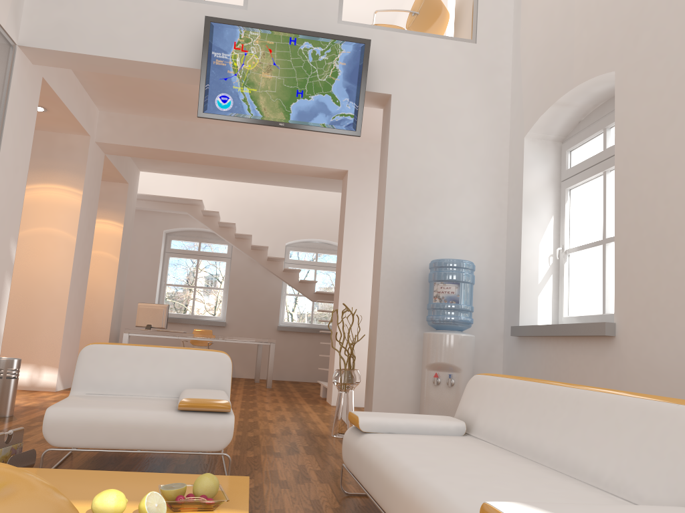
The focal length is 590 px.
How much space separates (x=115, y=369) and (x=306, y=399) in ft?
14.7

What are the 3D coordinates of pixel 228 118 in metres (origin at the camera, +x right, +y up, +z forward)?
(-0.96, 1.16, 4.97)

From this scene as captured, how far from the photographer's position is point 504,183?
535cm

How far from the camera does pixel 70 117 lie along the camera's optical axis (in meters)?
6.49

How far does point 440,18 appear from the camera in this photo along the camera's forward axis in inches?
216

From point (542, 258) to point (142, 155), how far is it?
5238 mm

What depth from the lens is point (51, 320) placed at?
6731 millimetres

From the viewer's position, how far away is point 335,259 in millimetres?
13679

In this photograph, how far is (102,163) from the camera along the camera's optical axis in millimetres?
7691

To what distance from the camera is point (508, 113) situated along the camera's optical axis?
5.45 metres

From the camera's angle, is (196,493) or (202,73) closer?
(196,493)

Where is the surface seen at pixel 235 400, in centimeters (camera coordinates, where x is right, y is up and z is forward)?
(-128, -172, 707)

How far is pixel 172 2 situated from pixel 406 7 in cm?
209

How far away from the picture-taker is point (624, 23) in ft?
12.4

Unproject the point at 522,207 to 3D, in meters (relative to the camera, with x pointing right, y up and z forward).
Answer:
(1.52, 0.42, 5.02)

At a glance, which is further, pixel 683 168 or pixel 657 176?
pixel 657 176

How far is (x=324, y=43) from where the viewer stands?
5.01m

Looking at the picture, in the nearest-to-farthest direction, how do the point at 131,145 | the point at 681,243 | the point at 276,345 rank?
the point at 681,243 < the point at 131,145 < the point at 276,345

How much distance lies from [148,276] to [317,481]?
8491 millimetres

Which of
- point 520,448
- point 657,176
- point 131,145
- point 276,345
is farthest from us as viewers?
point 276,345

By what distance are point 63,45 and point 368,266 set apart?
4.19m

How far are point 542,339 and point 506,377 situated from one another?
1.80 metres

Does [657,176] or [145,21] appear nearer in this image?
[657,176]
